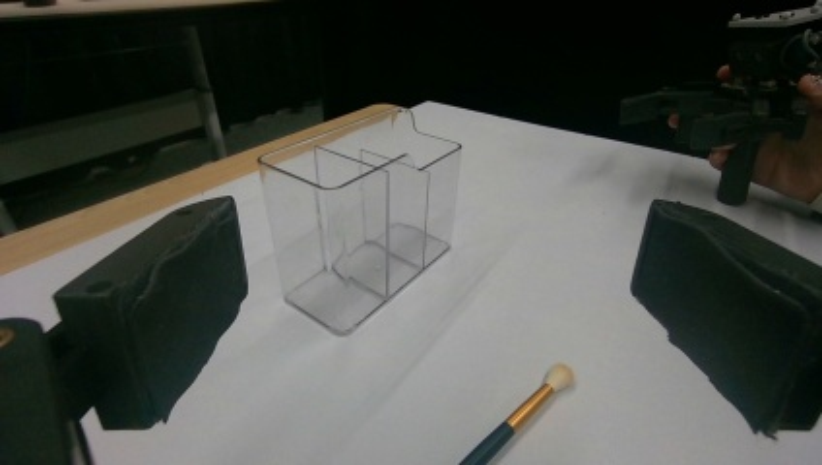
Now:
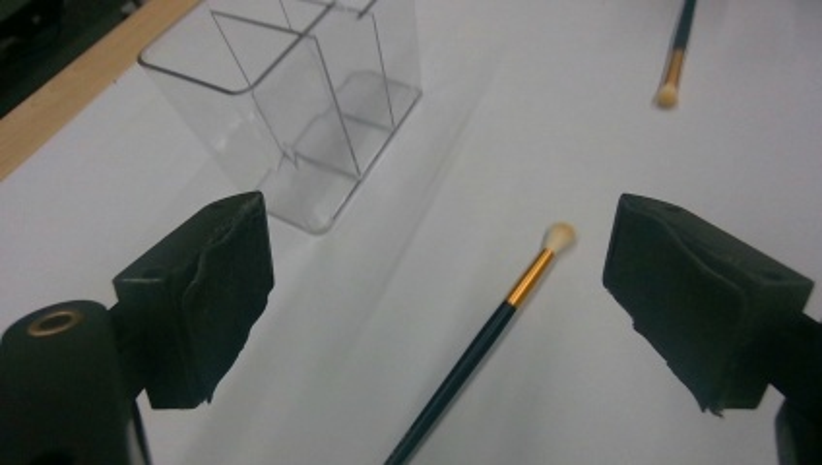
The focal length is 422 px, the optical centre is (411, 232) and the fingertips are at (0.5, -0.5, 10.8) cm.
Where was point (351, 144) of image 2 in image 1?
[388, 270]
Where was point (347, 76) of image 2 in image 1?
[394, 223]
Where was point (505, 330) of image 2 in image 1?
[503, 449]
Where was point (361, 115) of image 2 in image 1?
[398, 253]
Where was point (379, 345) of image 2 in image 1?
[376, 443]
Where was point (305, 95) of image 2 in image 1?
[361, 223]
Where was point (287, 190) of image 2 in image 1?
[323, 295]
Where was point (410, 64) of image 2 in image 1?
[445, 226]
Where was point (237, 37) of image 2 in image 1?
[326, 163]
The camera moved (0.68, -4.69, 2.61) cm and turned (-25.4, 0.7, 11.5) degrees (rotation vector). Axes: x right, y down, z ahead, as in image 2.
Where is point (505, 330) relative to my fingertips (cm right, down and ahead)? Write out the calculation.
Same point in image 1: (503, 449)
Lens distortion: small
Without the rotation = (503, 449) rotated by (25.4, -0.7, -11.5) degrees = (508, 227)
Parallax in y = 227 − 330 = -103 px
Pixels from centre = 227 − 232 = -5 px
Depth = (focal length × move down − pixels from centre × move ahead) ÷ parallax = (422 × (-4.69) − (-5) × 2.61) ÷ (-103) = (-1979.18 − (-13.05)) ÷ (-103) = -1966.13 ÷ (-103) = 19.1 cm
Right of the camera = (x − centre x) × depth ÷ focal length = (505 − 411) × 19.1 ÷ 422 = 4.3 cm
Down from the camera = (y − centre y) × depth ÷ focal length = (330 − 232) × 19.1 ÷ 422 = 4.4 cm
Offset = (right, down, depth) − fingertips = (4.3, 4.4, 19.1) − (0.5, -0.5, 10.8) = (3.8, 4.9, 8.3) cm
If I closed now, would that point be between the fingertips? no
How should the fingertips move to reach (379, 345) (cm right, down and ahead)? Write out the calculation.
Same point in image 1: (376, 443)
Lens distortion: small
Without the rotation = (376, 443) rotated by (25.4, -0.7, -11.5) degrees = (395, 245)
Parallax in y = 245 − 345 = -100 px
Pixels from centre = 245 − 232 = 13 px
Depth = (focal length × move down − pixels from centre × move ahead) ÷ parallax = (422 × (-4.69) − 13 × 2.61) ÷ (-100) = (-1979.18 − 33.93) ÷ (-100) = -2013.11 ÷ (-100) = 20.1 cm
Right of the camera = (x − centre x) × depth ÷ focal length = (379 − 411) × 20.1 ÷ 422 = -1.5 cm
Down from the camera = (y − centre y) × depth ÷ focal length = (345 − 232) × 20.1 ÷ 422 = 5.4 cm
Offset = (right, down, depth) − fingertips = (-1.5, 5.4, 20.1) − (0.5, -0.5, 10.8) = (-2.0, 5.9, 9.3) cm
If I closed now, would that point be between the fingertips? no
